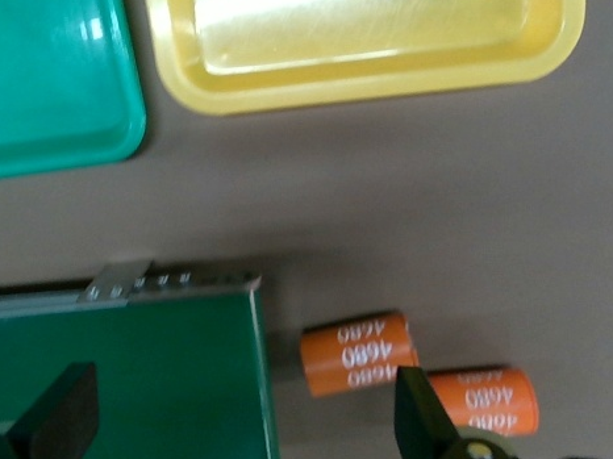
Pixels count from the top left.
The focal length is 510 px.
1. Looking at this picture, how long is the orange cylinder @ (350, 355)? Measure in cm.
7.6 centimeters
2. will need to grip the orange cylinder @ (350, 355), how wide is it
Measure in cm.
4.6 centimeters
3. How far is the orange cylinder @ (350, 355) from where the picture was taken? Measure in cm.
35.6 centimeters
